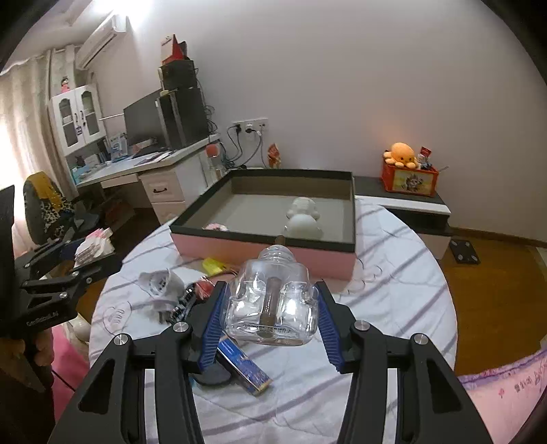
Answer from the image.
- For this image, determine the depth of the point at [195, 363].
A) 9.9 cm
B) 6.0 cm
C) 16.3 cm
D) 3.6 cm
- B)
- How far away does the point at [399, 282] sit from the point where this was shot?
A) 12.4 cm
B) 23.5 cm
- B)
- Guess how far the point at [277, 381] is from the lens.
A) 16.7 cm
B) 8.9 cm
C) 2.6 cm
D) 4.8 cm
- A)
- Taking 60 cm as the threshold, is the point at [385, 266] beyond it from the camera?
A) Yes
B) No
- B)
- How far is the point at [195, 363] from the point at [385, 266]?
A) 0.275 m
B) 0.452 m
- A)
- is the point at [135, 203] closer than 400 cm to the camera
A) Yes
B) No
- A)
